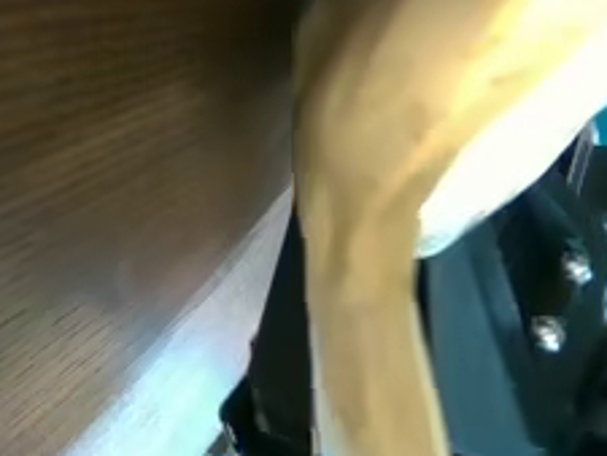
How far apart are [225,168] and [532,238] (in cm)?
7.1

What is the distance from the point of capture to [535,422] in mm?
164

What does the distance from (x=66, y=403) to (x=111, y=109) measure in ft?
0.281

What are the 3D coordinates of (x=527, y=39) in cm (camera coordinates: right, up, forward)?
(2.3, 1.9, 8.7)

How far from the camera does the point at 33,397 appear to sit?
14.3cm

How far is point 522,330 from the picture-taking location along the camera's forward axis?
16.3 cm

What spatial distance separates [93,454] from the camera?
0.228 meters

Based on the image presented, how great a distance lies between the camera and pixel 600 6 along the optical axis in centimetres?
8.7

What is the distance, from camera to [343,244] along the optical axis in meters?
0.092

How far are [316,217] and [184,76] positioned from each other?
0.028 meters

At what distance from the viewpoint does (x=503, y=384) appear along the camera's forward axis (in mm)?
157

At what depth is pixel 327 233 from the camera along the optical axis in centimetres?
9.4

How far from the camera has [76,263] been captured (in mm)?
120

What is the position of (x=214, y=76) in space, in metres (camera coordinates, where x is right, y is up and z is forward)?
(-0.012, 0.021, 0.121)

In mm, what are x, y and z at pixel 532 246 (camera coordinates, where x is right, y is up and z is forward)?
(50, -4, 187)
